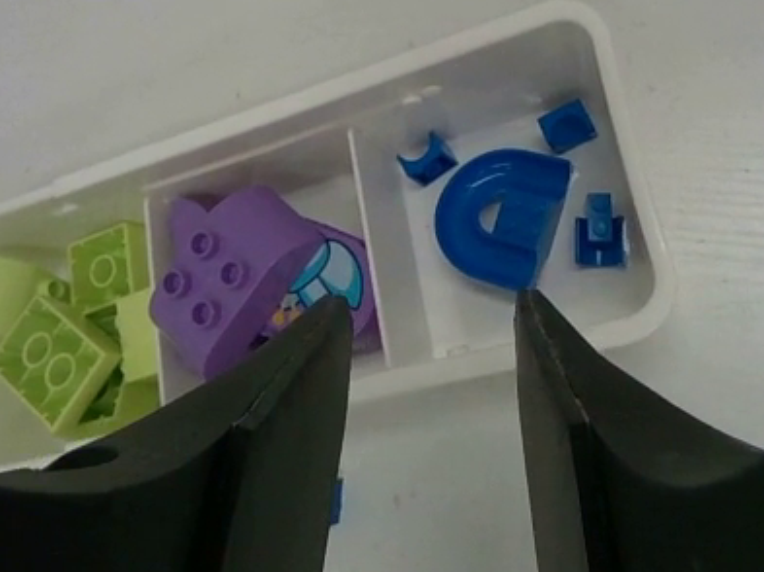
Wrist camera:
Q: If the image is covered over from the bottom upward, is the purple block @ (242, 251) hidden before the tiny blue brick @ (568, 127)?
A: Yes
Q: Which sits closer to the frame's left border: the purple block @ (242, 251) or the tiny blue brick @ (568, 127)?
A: The purple block
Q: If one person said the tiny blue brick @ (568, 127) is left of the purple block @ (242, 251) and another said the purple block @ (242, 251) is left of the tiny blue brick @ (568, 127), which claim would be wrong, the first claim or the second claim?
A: The first claim
